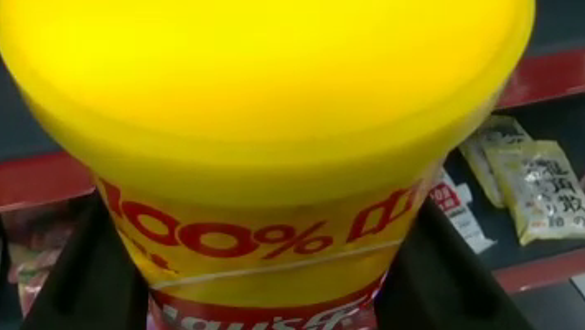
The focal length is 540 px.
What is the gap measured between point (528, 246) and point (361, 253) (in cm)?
87.1

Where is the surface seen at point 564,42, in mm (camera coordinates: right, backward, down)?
(231, -500, -105)

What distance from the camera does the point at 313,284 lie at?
76mm

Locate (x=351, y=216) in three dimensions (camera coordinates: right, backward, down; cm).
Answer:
(0.7, -6.5, 0.6)

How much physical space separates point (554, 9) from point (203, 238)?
56.0 centimetres

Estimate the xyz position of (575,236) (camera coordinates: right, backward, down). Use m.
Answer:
(0.425, -0.877, 0.110)

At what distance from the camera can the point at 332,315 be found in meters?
0.090

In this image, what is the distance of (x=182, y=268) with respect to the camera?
7.3 cm

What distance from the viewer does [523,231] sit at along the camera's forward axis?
0.871 metres

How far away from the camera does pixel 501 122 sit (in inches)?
39.79

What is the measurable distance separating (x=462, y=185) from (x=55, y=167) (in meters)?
0.674

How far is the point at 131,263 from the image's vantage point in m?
0.086

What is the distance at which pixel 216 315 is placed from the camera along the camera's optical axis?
0.272 feet

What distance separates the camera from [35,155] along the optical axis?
39.7cm

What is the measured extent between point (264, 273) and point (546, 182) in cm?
94.6

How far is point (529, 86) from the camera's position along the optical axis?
49.9 centimetres
